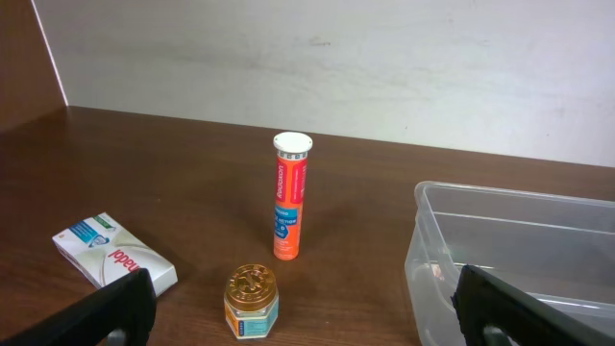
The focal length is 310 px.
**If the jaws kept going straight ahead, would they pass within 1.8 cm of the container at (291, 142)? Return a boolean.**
false

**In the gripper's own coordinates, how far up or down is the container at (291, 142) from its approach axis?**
down: 2.5 cm

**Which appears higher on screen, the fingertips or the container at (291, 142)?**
the container at (291, 142)

